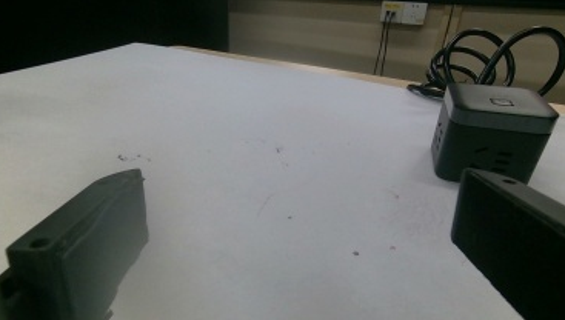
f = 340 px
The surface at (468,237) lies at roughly 9.1 centimetres from the camera.
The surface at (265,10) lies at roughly 158.5 centimetres from the camera.
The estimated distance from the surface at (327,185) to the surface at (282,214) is 4.6 centimetres.
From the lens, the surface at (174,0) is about 114.6 centimetres away.
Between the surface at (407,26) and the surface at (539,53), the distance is 46.6 centimetres.
